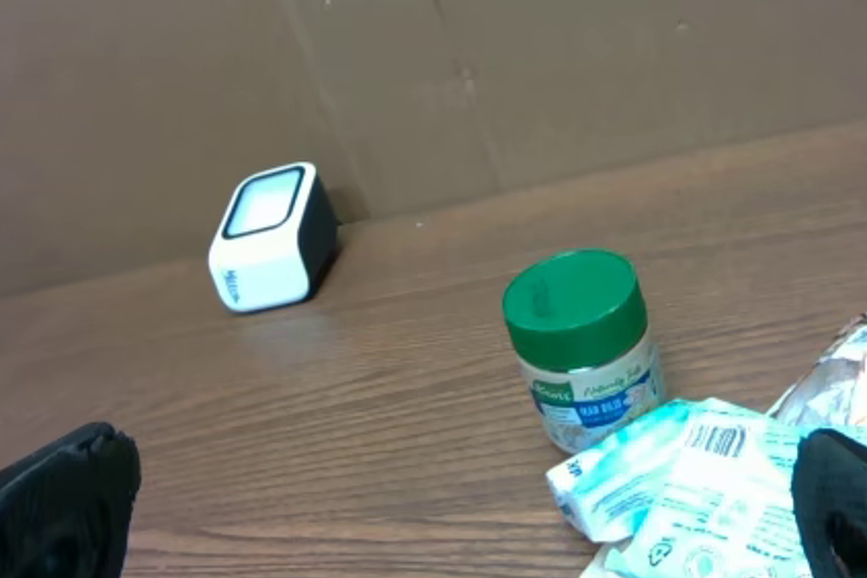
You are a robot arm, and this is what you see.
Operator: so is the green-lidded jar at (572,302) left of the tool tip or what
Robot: No.
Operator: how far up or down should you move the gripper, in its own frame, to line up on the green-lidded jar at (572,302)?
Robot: Down: 8.8 cm.
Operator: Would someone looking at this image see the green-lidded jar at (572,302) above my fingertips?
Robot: Yes.
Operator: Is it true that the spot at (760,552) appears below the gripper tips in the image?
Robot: Yes.
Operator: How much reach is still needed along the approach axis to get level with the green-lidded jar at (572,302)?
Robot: 18.4 cm.
